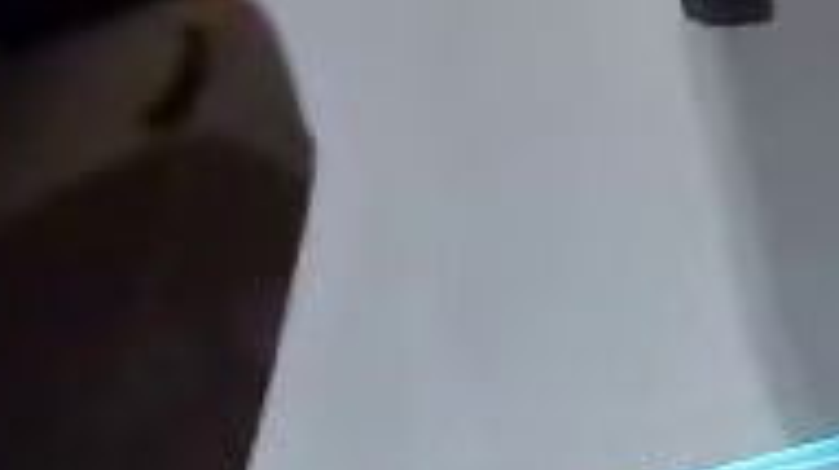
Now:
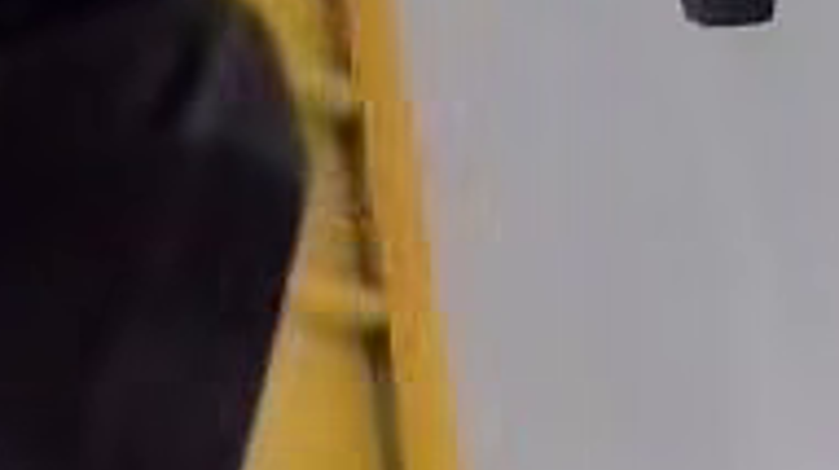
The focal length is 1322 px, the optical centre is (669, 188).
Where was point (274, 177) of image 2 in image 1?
on the gripper
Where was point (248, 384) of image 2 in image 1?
on the gripper
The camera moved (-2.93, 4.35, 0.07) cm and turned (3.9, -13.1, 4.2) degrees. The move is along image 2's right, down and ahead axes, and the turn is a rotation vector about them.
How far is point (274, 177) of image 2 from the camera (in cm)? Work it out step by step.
Same point in image 1: it moves with the camera, so can't triangulate
Estimated depth ≈ 6.4 cm
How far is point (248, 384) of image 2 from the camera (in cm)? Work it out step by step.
Same point in image 1: it moves with the camera, so can't triangulate
Estimated depth ≈ 6.7 cm
